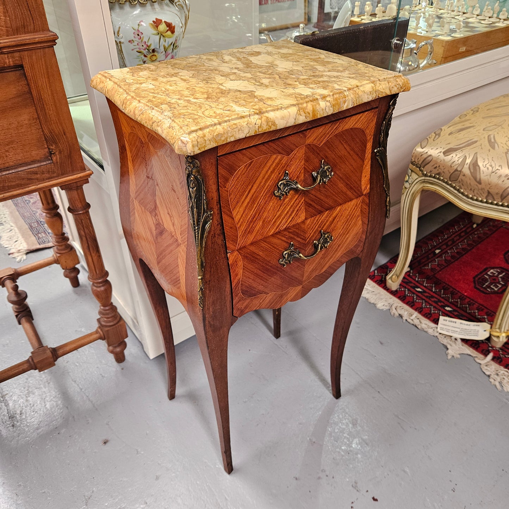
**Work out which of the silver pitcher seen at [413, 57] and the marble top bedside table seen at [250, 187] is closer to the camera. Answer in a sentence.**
The marble top bedside table is nearer the lens.

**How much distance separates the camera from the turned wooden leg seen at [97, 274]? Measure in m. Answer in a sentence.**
It's 1.46 m away.

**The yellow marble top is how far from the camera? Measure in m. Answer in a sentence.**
Its depth is about 1.09 m.

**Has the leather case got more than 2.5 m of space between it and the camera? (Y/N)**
N

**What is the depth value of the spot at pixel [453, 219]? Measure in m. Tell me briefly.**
About 2.19 m from the camera.

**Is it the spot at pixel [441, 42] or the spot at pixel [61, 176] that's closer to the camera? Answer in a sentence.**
That's the spot at pixel [61, 176].

